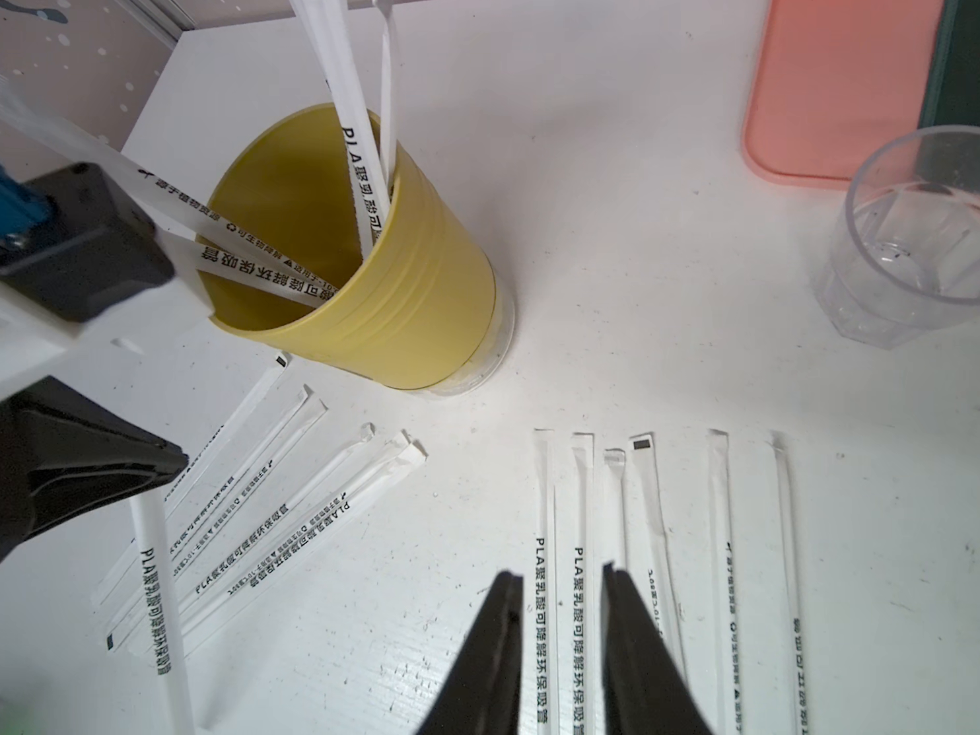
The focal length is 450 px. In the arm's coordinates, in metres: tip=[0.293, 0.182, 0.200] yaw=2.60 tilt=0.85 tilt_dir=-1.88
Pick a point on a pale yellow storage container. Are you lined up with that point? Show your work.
Pale yellow storage container: pixel (393, 291)
Spot straight below the gripper: (637, 545)
Offset right in the picture ~ -0.092 m
Offset up in the picture ~ 0.103 m
Picture right, in the arm's axes = (cos(yaw), sin(yaw)) = (cos(2.60), sin(2.60)) = (-0.857, 0.516)
Picture up, in the arm's axes = (-sin(yaw), cos(yaw)) = (-0.516, -0.857)
Move = offset right * picture right + offset up * picture up = -0.092 * (-0.857, 0.516) + 0.103 * (-0.516, -0.857) = (0.026, -0.136) m
Goal = tip + move = (0.293, 0.182) + (0.026, -0.136) = (0.319, 0.046) m
Length of the move = sqrt(0.026**2 + (-0.136)**2) = 0.138 m
Lined up (within 0.02 m)? 0.138 >= 0.02, so no
